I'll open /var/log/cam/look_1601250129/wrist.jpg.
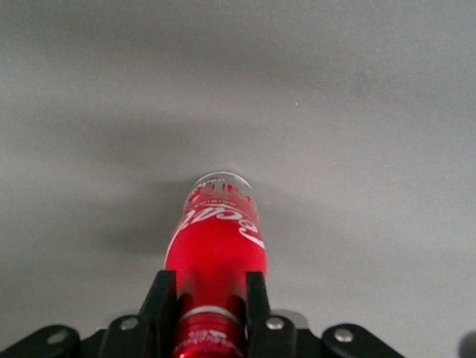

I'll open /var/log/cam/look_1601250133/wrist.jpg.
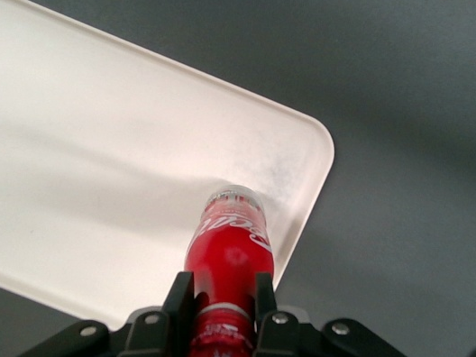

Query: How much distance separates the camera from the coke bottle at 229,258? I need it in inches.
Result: Roughly 6.4 in from the viewpoint.
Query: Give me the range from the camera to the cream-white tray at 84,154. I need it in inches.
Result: Estimated at 12.9 in.
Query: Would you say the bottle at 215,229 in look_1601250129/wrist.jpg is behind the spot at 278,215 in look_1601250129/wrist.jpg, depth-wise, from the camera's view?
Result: no
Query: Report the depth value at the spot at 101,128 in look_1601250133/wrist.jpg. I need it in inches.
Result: 12.7 in.
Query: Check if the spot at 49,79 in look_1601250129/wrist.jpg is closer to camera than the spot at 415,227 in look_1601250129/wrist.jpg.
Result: yes
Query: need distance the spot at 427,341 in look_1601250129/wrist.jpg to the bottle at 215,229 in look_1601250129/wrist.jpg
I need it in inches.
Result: Estimated: 10.0 in.
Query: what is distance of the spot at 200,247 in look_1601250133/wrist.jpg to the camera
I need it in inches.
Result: Somewhere near 7.0 in.
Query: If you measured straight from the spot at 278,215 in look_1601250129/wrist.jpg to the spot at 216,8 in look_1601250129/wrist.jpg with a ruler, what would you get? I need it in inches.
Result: About 6.1 in, straight-line.
